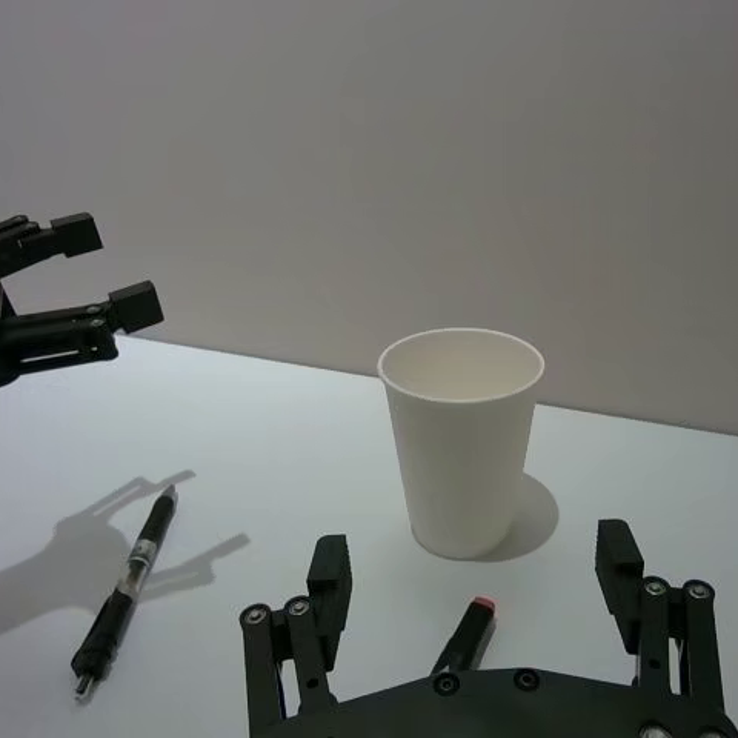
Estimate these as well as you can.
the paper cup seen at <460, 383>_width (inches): 2.8
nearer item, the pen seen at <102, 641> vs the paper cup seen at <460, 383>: pen
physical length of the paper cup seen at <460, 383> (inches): 5.0
